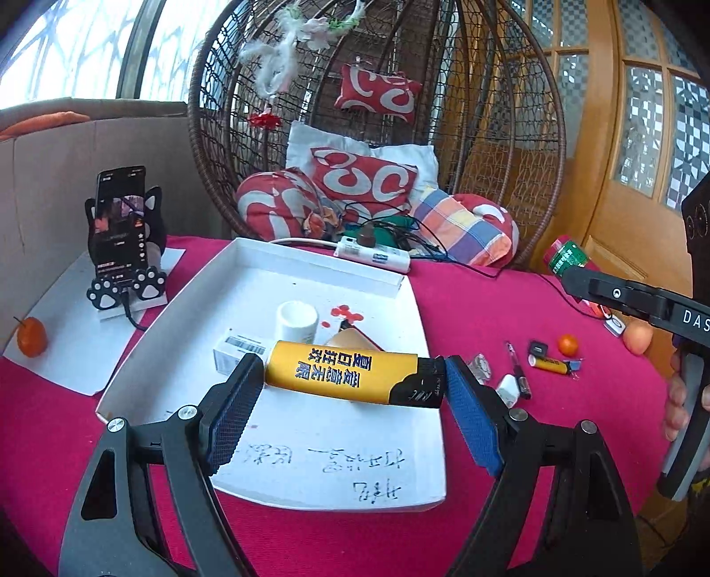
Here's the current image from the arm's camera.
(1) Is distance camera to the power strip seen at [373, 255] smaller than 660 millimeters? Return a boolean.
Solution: true
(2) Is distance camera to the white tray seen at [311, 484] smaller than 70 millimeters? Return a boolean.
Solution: false
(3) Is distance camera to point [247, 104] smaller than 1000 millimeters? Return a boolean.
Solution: true
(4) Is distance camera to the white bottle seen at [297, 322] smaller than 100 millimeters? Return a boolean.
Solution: false
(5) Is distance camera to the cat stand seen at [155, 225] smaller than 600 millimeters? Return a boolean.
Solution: true
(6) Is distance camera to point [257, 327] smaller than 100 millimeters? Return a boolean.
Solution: false
